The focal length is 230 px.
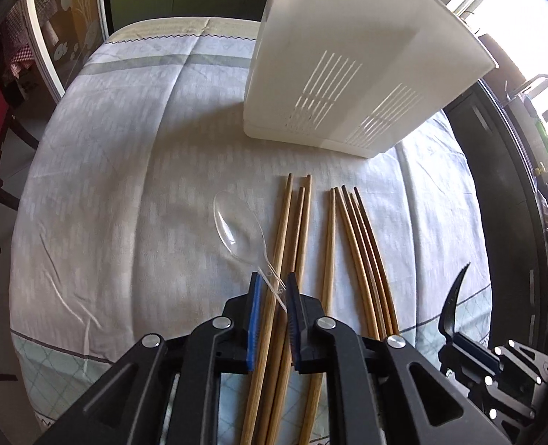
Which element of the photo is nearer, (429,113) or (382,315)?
(429,113)

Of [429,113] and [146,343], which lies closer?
[146,343]

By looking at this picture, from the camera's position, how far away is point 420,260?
0.190 m

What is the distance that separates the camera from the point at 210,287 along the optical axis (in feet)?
0.450

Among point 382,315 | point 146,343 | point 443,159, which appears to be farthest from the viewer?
point 443,159

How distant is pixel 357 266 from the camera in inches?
6.53

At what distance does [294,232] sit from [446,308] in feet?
0.407

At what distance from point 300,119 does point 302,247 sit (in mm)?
92

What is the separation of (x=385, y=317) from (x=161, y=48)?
1.195 feet

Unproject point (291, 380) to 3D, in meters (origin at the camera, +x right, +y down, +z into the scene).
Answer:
(0.012, 0.111, 0.132)

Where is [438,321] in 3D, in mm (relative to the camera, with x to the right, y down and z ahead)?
(177, 106, 179)

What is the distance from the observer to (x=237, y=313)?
89mm

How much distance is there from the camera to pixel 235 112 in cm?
17.9

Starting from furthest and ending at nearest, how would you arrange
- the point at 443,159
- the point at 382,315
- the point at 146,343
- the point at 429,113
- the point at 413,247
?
the point at 443,159
the point at 413,247
the point at 382,315
the point at 429,113
the point at 146,343

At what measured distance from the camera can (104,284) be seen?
0.382 ft

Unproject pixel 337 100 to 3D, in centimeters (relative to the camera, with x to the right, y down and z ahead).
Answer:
(4.1, -7.9, 12.9)

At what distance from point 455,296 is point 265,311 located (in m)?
0.133

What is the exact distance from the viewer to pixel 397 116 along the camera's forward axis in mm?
135

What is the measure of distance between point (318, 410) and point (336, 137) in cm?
22.0

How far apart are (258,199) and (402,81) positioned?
12.8cm

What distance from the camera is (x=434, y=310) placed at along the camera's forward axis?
7.11 inches

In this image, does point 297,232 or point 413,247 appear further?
point 413,247

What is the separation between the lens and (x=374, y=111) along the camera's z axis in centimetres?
13.4
